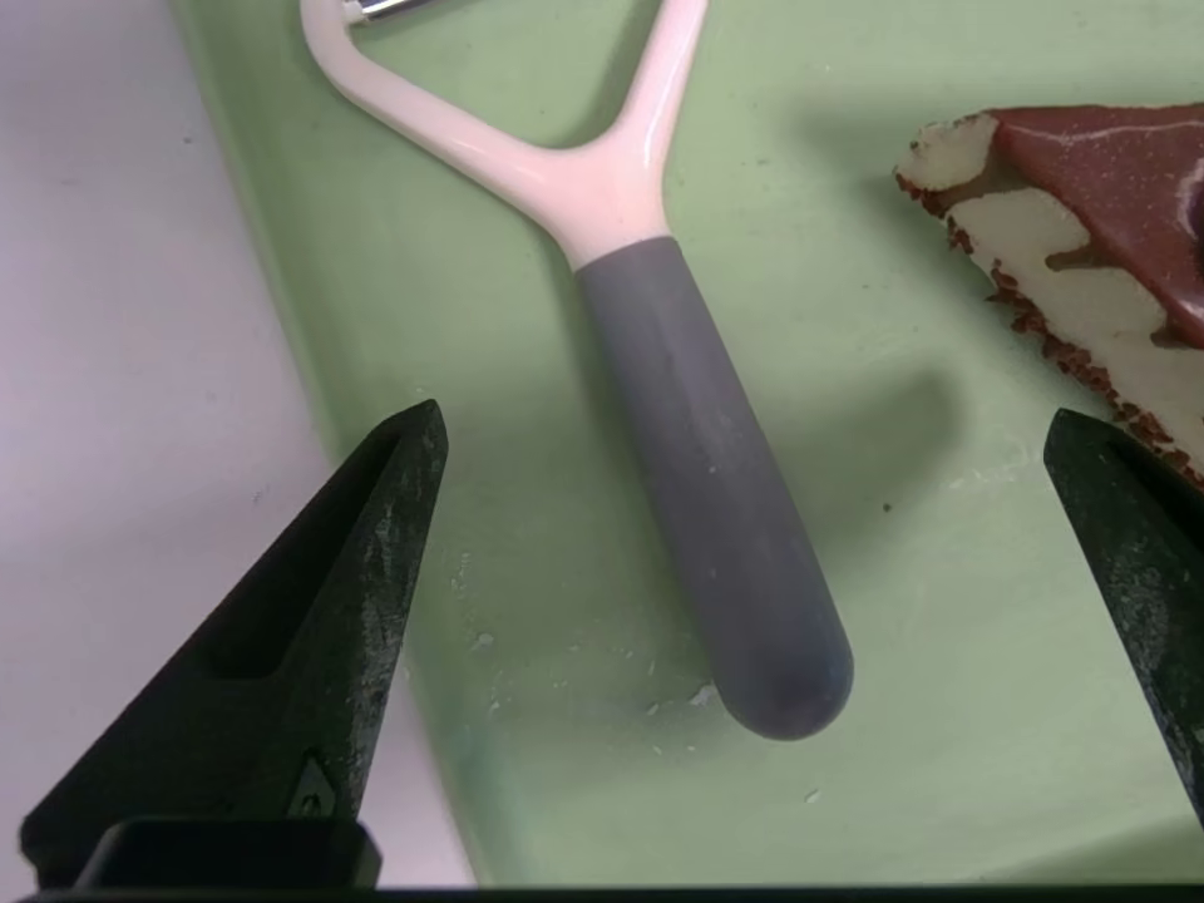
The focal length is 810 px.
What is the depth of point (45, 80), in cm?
13.2
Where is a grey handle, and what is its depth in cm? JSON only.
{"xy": [718, 493], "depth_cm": 12.8}
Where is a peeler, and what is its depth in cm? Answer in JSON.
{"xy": [585, 190], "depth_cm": 12.9}
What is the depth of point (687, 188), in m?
0.139
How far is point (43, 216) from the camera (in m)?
0.135
